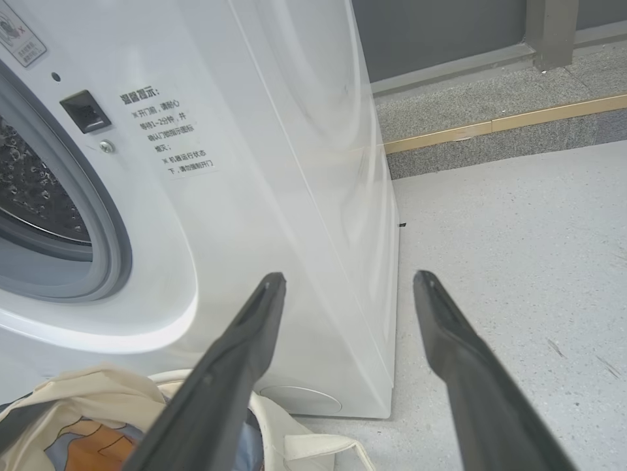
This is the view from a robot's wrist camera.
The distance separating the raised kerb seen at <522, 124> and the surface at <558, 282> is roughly 41.1 centimeters.
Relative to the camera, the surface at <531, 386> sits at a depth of 41.0 centimeters.
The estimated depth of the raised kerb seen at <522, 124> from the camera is 71.2 centimeters.
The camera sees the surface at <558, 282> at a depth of 50.4 centimeters.
